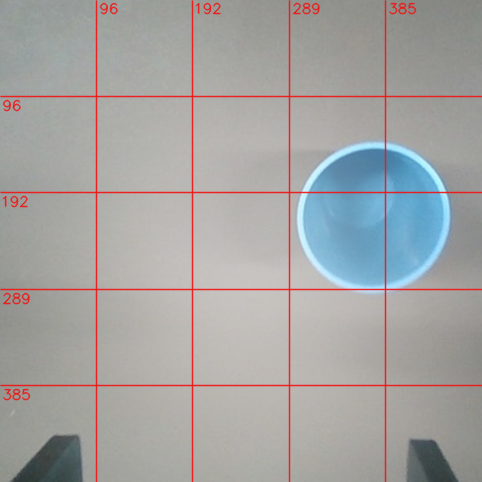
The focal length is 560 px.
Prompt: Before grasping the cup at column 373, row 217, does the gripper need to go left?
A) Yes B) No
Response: B

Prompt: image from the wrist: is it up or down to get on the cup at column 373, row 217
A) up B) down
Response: A

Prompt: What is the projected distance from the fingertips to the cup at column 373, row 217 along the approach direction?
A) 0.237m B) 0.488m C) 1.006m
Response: A

